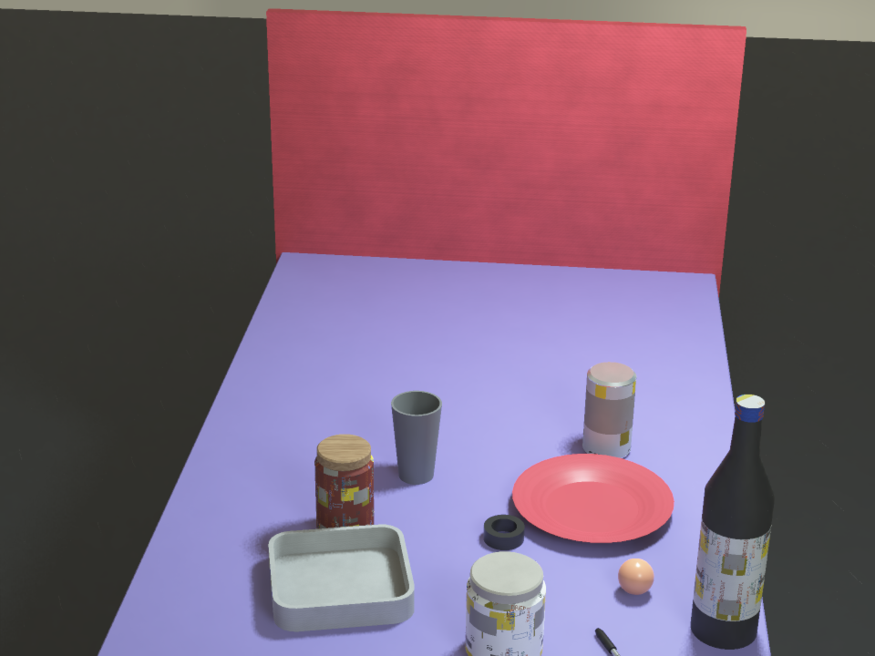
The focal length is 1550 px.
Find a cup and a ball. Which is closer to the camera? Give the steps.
Cup: at (416, 435), depth ≈ 200.2 cm
Ball: at (635, 576), depth ≈ 181.2 cm
Comparison: 181.2 < 200.2
Closer: ball
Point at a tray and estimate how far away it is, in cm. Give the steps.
Position in the image: (340, 578)
Opposite edges: (270, 583), (410, 572)
Size in pixels = √((410 − 270)² + (583 − 572)²) = 140 px
Physical size ≈ 16.8 cm
Distance = focal length × physical size ÷ size in pixels = 1550 × 16.8 ÷ 140 = 186.0 cm
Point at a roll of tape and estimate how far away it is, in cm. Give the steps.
Position in the image: (503, 538)
Opposite edges: (484, 532), (523, 532)
Size in pixels = 523 − 484 = 39 px
Physical size ≈ 4.9 cm
Distance = focal length × physical size ÷ size in pixels = 1550 × 4.9 ÷ 39 = 194.7 cm
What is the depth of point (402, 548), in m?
1.860
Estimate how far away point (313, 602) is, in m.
1.811
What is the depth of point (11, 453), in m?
3.319
